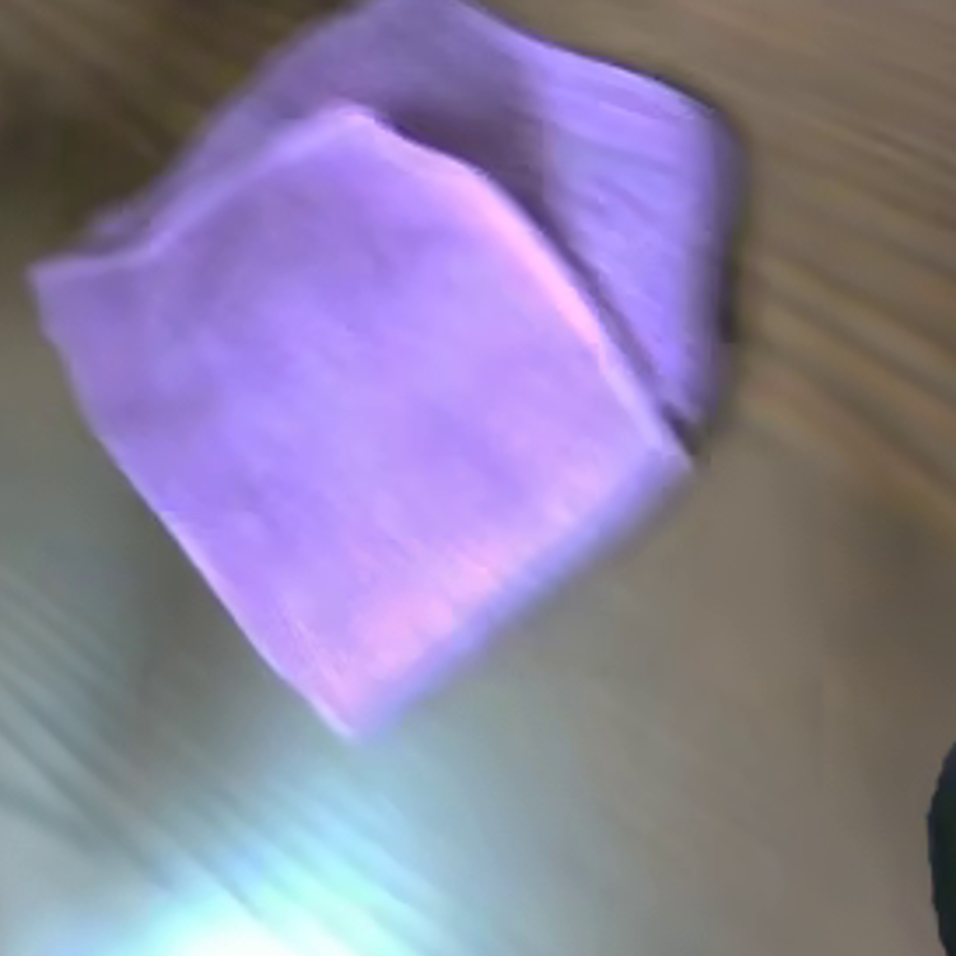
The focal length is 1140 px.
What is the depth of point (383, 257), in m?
0.281
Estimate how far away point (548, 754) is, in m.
0.292
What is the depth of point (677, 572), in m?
0.294
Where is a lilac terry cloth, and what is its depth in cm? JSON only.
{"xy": [393, 348], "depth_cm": 28.1}
